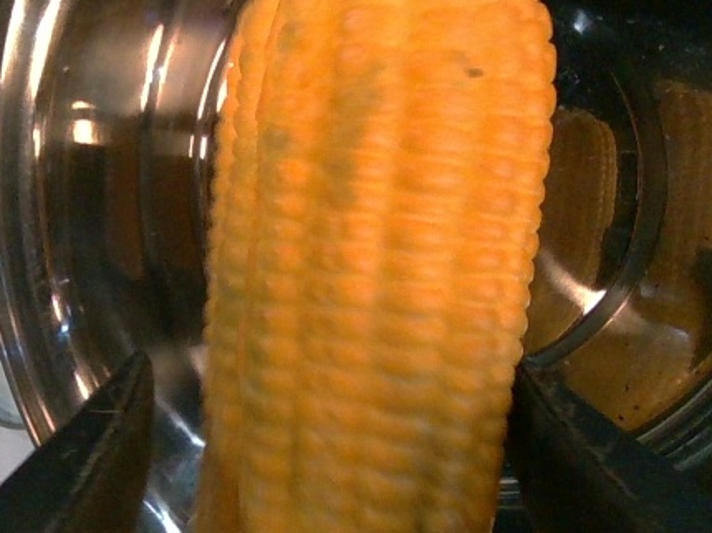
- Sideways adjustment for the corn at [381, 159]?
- right: 0.6 cm
